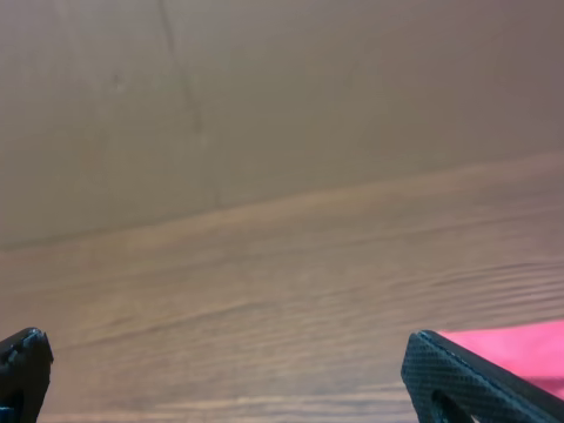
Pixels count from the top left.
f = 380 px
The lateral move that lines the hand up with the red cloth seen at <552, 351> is 236 millimeters right.
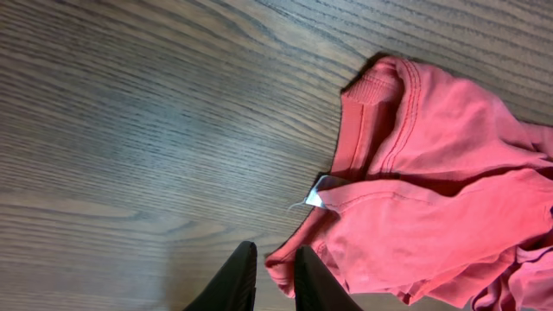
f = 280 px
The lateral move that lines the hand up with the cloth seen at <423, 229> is 128 millimeters right.
